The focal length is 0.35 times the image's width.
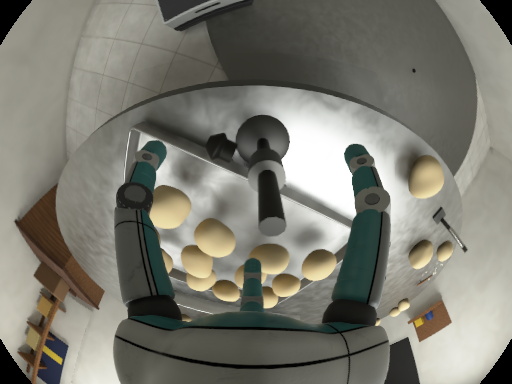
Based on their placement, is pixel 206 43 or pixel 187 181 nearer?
pixel 187 181

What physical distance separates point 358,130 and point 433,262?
123.8 cm

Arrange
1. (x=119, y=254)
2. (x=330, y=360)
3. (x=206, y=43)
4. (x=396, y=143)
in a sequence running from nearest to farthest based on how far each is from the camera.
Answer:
(x=330, y=360) < (x=119, y=254) < (x=396, y=143) < (x=206, y=43)

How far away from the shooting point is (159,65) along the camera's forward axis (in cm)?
84.4

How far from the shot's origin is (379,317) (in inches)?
54.46

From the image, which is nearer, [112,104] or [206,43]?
[206,43]

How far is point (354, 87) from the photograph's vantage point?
923 mm

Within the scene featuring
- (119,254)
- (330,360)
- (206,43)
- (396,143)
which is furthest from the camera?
(206,43)

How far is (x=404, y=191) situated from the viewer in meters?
0.382

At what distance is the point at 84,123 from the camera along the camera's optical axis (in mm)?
984

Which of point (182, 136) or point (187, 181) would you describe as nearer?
point (182, 136)

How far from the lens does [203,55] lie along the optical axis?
0.840 m

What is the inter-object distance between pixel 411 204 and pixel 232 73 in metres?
1.109

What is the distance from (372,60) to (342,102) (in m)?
1.105

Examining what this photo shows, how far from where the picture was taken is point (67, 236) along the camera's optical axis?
53.3cm

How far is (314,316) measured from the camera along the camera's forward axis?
3.031ft

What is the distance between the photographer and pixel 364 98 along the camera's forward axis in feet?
3.141

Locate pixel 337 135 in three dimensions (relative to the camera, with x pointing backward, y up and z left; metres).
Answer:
(-0.309, 0.110, -0.159)

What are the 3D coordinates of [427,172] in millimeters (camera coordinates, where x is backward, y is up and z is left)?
(-275, 45, -400)

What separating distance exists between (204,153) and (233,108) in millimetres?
95

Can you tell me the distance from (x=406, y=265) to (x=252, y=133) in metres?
0.997

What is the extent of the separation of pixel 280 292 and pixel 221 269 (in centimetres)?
21.4

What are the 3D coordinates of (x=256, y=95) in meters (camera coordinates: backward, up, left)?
(-0.272, 0.164, -0.001)
